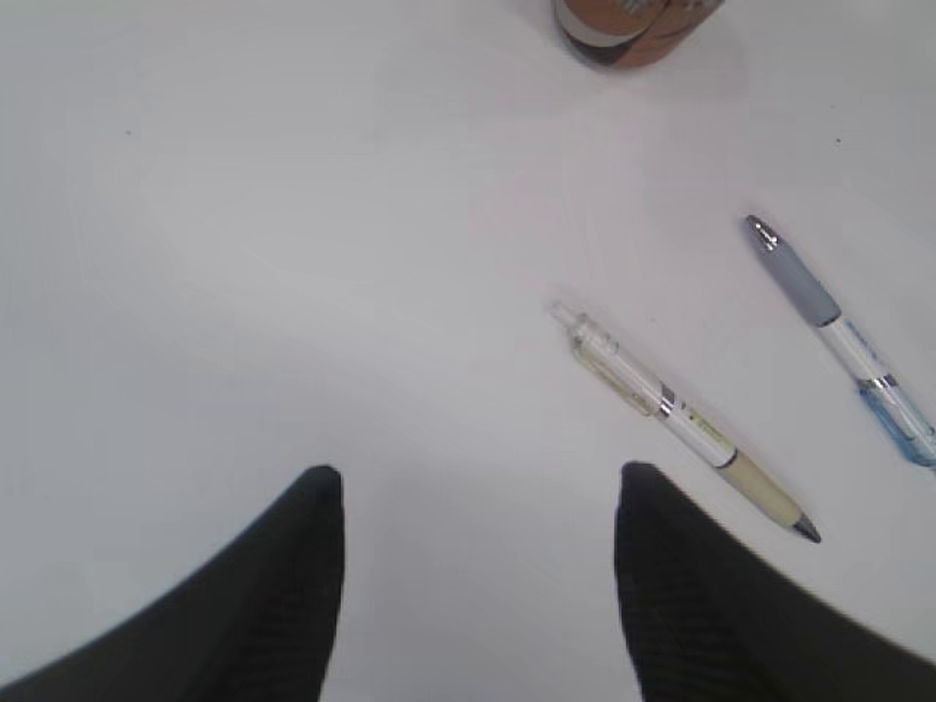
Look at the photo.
With the camera turned upside down around its lens axis, which side of the beige-grip pen @ (595, 347) would the blue pen @ (882, 394) be on, right or left?
=> Left
Which side of the blue pen @ (882, 394) do I nudge, left or right, so it ends up closer to the middle of the image?
=> Right
Is 'go left' good advice for getting the gripper to the beige-grip pen @ (595, 347), judging by the camera view?
=> No
